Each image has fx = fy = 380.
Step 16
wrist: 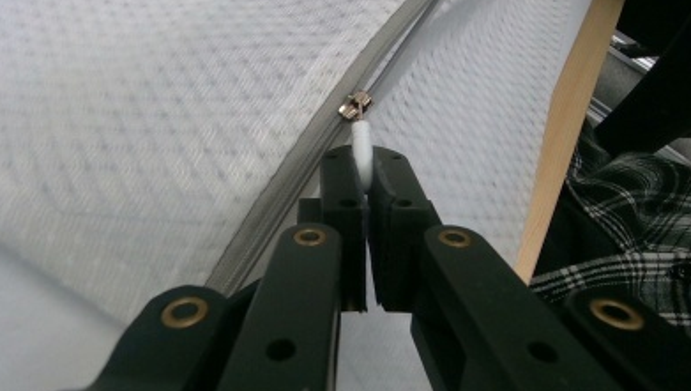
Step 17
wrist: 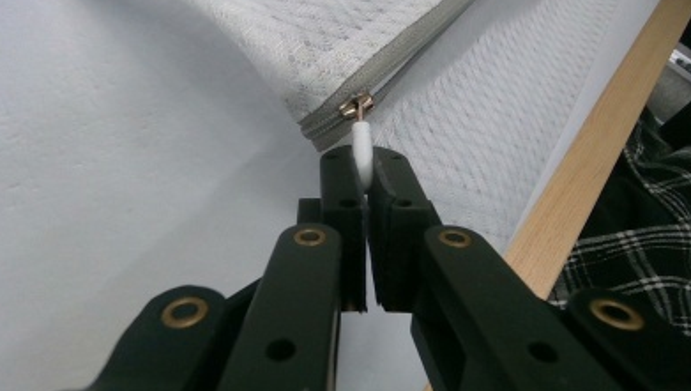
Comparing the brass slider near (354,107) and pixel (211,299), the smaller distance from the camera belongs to pixel (211,299).
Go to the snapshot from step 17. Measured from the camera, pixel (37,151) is 122 mm away.
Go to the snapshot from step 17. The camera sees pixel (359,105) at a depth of 129 mm.
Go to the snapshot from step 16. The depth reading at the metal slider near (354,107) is 141 mm.
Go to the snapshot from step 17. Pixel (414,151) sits 165 mm from the camera.
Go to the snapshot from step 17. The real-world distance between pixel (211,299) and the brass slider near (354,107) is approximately 85 mm.
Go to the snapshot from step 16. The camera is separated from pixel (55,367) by 101 mm.
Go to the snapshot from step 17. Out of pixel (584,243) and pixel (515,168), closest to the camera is pixel (515,168).
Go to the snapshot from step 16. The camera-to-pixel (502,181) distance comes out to 180 mm.
